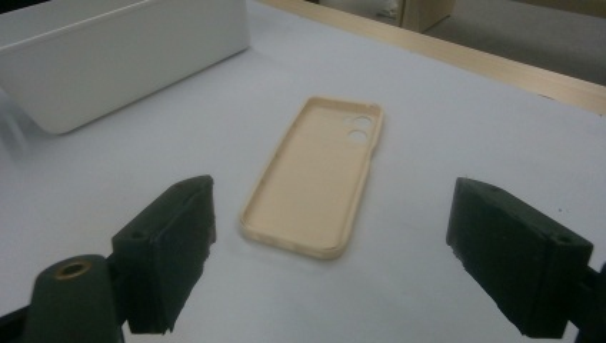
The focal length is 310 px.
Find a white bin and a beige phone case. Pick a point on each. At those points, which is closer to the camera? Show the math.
White bin: at (93, 53), depth ≈ 30.0 cm
Beige phone case: at (297, 215), depth ≈ 23.6 cm
Compare the depths: 23.6 < 30.0
Closer to the camera: beige phone case
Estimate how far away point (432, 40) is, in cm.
44.7
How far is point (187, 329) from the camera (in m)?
0.187
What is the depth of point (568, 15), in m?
1.901
